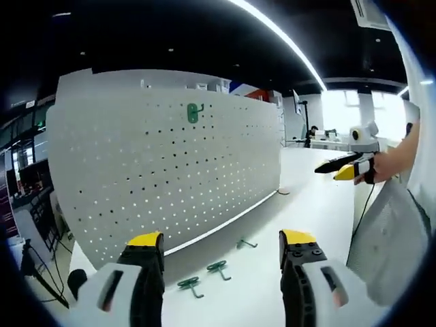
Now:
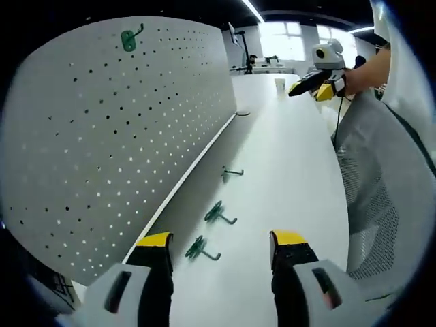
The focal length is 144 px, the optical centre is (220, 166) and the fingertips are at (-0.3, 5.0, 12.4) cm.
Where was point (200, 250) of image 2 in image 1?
[190, 286]
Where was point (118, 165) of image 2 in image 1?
[160, 205]
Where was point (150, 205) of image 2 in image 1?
[172, 241]
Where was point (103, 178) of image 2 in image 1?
[147, 208]
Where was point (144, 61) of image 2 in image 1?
[202, 134]
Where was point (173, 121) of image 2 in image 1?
[214, 188]
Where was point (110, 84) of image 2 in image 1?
[172, 146]
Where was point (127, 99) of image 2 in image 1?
[182, 161]
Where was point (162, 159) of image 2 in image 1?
[196, 213]
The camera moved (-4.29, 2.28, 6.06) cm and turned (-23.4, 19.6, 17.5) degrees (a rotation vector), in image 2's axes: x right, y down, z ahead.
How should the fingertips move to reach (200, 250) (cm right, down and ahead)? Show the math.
Match in image 1: (190, 286)
Lens distortion: too large to triangulate
Estimated depth ≈ 19.5 cm
Right of the camera ≈ -3.1 cm
Down from the camera ≈ 13.1 cm
Offset = (right, down, depth) − fingertips = (-3.1, 13.1, 19.5) − (-0.3, 5.0, 12.4) = (-2.8, 8.1, 7.1) cm
Would closing now pinch that exact spot? no
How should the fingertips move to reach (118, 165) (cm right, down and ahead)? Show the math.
Match in image 1: (160, 205)
Lens distortion: too large to triangulate
Estimated depth ≈ 17.6 cm
Right of the camera ≈ -15.2 cm
Down from the camera ≈ -0.1 cm
Offset = (right, down, depth) − fingertips = (-15.2, -0.1, 17.6) − (-0.3, 5.0, 12.4) = (-14.9, -5.1, 5.2) cm
Would closing now pinch that exact spot? no
